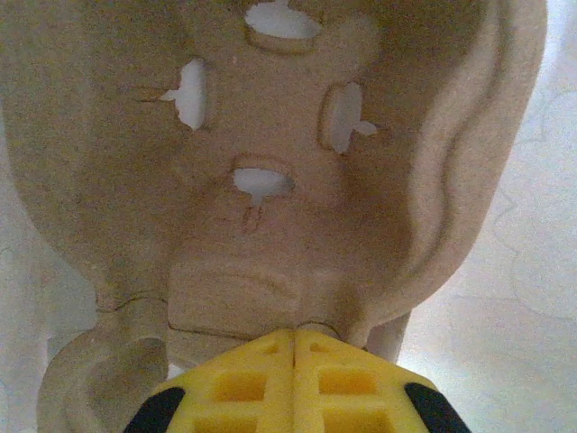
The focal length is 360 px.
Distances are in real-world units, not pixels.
The direct distance between the spot at pixel (x=266, y=85) and the spot at pixel (x=78, y=141) works out to 2.2 in.
The distance separating the spot at pixel (x=239, y=42) and the spot at pixel (x=171, y=327) is roughly 3.2 in.
In this image, the depth of the spot at pixel (x=171, y=327) is roughly 3.7 in.
Of the two, the spot at pixel (x=266, y=85) and the spot at pixel (x=78, y=141), the one nearest the camera is the spot at pixel (x=78, y=141).
The estimated depth of the spot at pixel (x=23, y=287) from the camera is 4.9 in.
From the viewpoint of this photo, the spot at pixel (x=239, y=42) is 4.0 in away.
